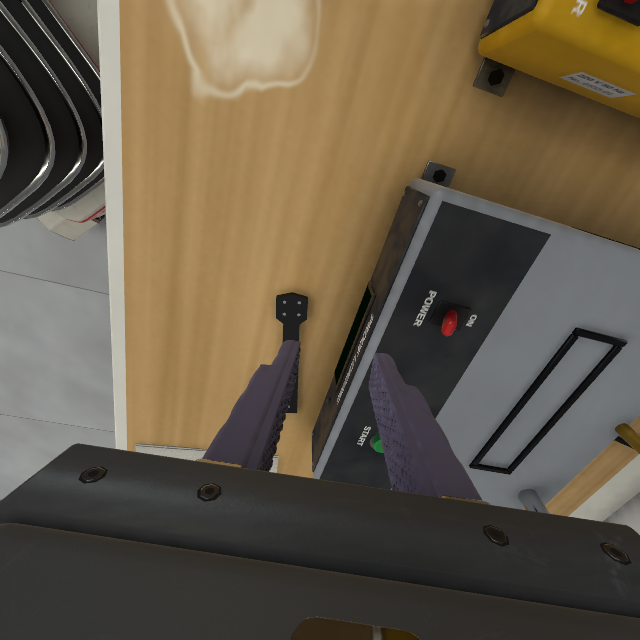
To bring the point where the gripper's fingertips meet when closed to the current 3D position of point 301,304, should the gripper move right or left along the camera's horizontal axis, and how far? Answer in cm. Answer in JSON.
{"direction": "left", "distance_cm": 2.7}

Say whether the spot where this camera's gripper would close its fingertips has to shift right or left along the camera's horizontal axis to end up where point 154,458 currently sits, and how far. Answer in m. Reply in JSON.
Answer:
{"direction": "left", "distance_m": 0.047}

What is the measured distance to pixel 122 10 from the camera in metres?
0.205

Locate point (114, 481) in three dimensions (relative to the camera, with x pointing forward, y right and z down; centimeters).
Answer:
(6.5, -4.1, 3.3)

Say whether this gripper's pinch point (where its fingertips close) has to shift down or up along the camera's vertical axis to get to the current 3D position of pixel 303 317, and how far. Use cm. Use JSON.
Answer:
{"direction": "up", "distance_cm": 3.1}

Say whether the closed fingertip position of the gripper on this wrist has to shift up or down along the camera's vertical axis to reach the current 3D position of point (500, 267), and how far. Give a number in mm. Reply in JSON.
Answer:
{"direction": "up", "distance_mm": 65}

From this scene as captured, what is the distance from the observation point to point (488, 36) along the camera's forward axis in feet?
0.652

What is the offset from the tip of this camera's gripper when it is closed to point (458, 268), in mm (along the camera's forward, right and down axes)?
(17, 87, -64)

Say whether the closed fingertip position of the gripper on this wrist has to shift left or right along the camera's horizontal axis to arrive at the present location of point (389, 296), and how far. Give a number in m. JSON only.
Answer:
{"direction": "right", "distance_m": 0.042}

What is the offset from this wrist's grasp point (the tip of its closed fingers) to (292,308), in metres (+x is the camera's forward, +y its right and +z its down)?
(0.101, -0.036, -0.039)

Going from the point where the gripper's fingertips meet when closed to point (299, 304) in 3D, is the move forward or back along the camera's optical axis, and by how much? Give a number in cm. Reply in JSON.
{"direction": "forward", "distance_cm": 10.0}

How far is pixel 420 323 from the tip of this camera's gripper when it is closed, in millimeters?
81

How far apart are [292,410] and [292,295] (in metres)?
0.147

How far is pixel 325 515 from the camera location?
6.4 centimetres

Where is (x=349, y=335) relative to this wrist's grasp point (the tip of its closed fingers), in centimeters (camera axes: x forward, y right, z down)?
(9.9, 1.8, -1.4)

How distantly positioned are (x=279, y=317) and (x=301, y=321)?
0.071ft

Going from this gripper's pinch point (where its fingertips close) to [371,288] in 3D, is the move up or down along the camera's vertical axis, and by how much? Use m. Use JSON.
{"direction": "up", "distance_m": 0.055}

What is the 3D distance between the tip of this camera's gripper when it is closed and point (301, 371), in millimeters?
152

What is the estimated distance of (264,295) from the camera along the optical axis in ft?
1.005

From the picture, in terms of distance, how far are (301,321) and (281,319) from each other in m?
0.020
